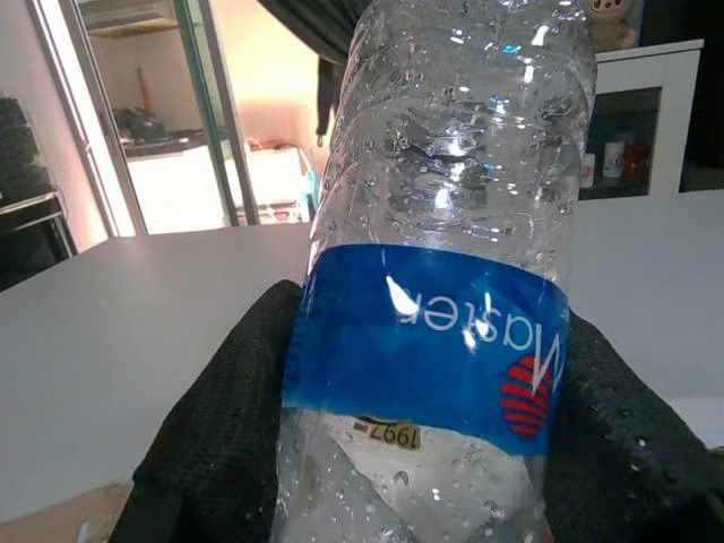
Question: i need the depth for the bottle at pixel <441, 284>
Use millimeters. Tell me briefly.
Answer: Roughly 66mm.

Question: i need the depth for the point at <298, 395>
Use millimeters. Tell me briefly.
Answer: Roughly 71mm.

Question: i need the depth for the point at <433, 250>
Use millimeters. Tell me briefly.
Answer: Roughly 67mm.

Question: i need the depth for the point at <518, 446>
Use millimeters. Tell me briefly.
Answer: Roughly 65mm.

